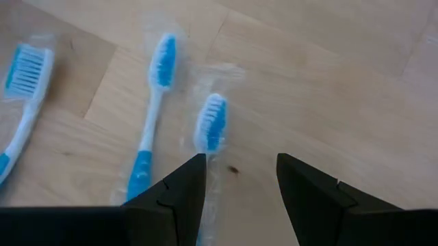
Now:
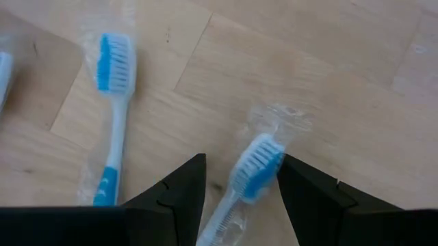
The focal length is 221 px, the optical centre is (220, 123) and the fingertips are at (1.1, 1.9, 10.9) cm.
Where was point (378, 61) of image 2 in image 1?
[388, 53]
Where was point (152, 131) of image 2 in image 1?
[176, 120]
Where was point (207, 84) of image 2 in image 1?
[225, 75]
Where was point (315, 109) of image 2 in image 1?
[324, 98]
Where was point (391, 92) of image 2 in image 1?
[400, 83]
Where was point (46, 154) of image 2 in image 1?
[82, 139]
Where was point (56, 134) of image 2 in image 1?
[90, 122]
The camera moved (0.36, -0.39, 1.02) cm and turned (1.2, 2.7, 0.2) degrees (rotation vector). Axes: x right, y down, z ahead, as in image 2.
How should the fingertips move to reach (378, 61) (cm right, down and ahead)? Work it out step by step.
In image 1: (388, 53)
Lens distortion: small
With the camera's turn undone = (388, 53) rotated by (-1.2, -2.7, -0.2) degrees = (371, 60)
Shift in x = 371 - 378 = -7 px, too small to triangulate
Estimated depth ≈ 11.3 cm
Right of the camera = (x - centre x) * depth / focal length = (378 - 220) * 11.3 / 221 = 8.1 cm
Down from the camera = (y - centre y) * depth / focal length = (61 - 123) * 11.3 / 221 = -3.2 cm
From the fingertips = (right, down, depth) - fingertips = (8.1, -3.2, 11.3) - (1.1, 1.9, 10.9) = (7.0, -5.1, 0.4) cm
Between the fingers? no
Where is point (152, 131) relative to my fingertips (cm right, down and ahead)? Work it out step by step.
In image 1: (176, 120)
Lens distortion: small
With the camera's turn undone = (176, 120) rotated by (-1.2, -2.7, -0.2) degrees = (165, 125)
Shift in x = 165 - 152 = 13 px
Pixels from centre = 165 - 220 = -55 px
Depth = (focal length * move right - pixels from centre * move ahead) / shift = (221 * 0.36 - (-55) * 1.02) / 13 = (79.56 - (-56.1)) / 13 = 135.66 / 13 = 10.4 cm
Right of the camera = (x - centre x) * depth / focal length = (152 - 220) * 10.4 / 221 = -3.2 cm
Down from the camera = (y - centre y) * depth / focal length = (131 - 123) * 10.4 / 221 = 0.4 cm
From the fingertips = (right, down, depth) - fingertips = (-3.2, 0.4, 10.4) - (1.1, 1.9, 10.9) = (-4.3, -1.5, -0.5) cm
Between the fingers? maybe
